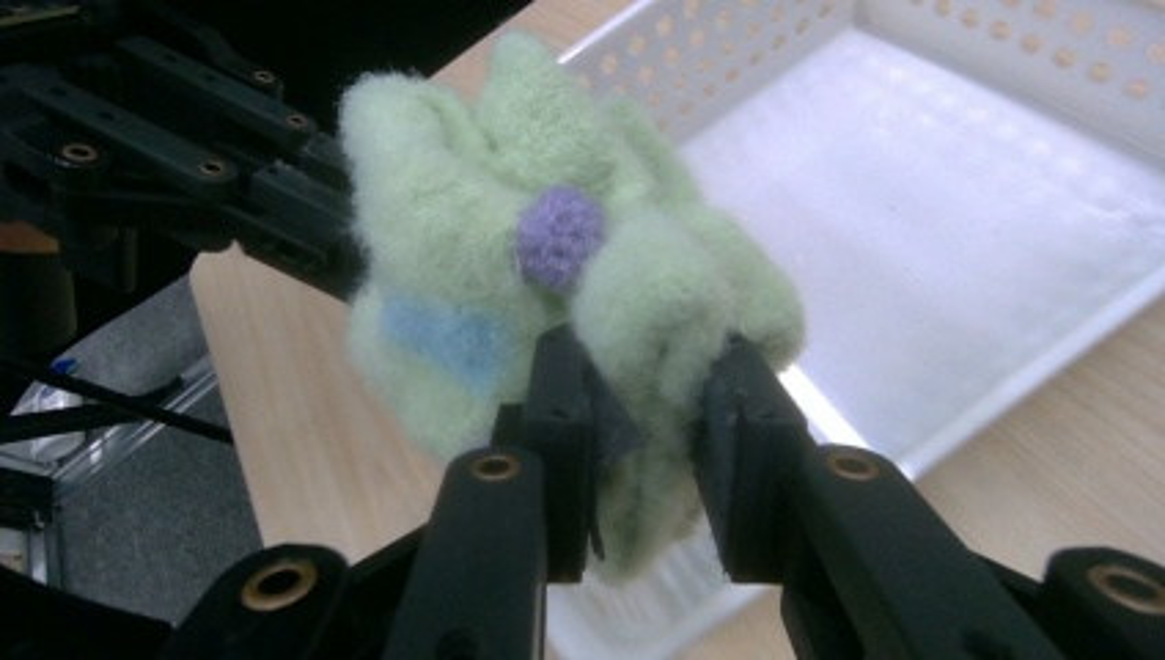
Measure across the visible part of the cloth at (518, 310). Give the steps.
Real span ≈ 7.0 cm
Edge pixels: (424, 445), (650, 123)
Span in pixels = √((650 − 424)² + (445 − 123)²) = 393 px
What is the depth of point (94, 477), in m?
1.298
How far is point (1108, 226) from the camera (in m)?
0.228
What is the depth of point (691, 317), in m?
0.082
